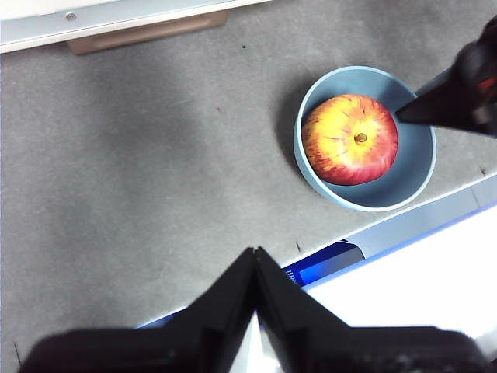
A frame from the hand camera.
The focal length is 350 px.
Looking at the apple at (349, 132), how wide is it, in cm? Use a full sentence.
Measured across, the apple at (349, 132) comes to 7.4 centimeters.
